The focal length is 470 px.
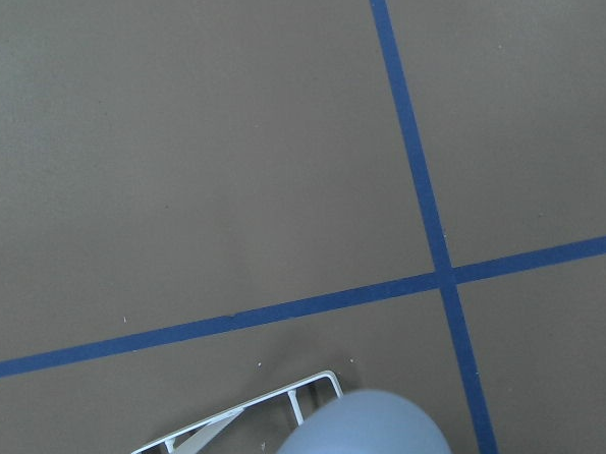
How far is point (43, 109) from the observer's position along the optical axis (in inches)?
13.39

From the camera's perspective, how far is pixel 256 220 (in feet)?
1.008

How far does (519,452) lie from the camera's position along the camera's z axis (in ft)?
0.877

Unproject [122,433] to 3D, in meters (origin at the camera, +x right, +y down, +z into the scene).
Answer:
(-0.114, 0.130, 0.300)

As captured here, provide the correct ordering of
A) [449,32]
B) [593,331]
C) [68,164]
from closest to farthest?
1. [593,331]
2. [449,32]
3. [68,164]

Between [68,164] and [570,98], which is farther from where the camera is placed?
[68,164]

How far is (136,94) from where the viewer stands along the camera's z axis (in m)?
0.331

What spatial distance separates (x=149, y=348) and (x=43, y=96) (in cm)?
19.7

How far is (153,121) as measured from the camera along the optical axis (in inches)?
12.87

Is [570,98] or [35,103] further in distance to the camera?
[35,103]

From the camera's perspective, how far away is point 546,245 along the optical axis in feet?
0.920

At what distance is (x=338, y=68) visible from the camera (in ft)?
1.030

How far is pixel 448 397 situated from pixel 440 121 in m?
0.169

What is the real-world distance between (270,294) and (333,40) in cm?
17.4

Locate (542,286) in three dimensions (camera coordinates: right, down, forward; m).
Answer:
(0.142, 0.035, 0.278)

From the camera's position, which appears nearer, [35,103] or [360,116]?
[360,116]

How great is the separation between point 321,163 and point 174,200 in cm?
10.1

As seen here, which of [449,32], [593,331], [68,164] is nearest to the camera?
[593,331]

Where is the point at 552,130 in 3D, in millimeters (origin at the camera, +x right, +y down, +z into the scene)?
(154, -59, 289)

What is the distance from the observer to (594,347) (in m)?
0.269

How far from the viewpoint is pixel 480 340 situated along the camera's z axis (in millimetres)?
279

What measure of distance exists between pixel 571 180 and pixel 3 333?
1.246ft

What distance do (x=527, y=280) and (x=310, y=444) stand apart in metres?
0.162
